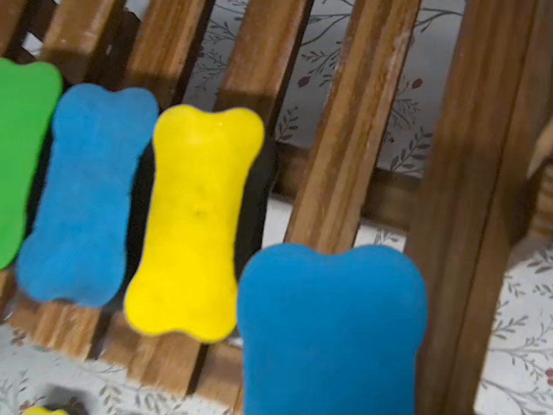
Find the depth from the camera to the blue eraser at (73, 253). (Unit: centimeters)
14.2 centimeters.
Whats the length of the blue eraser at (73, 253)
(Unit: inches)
2.7 inches.
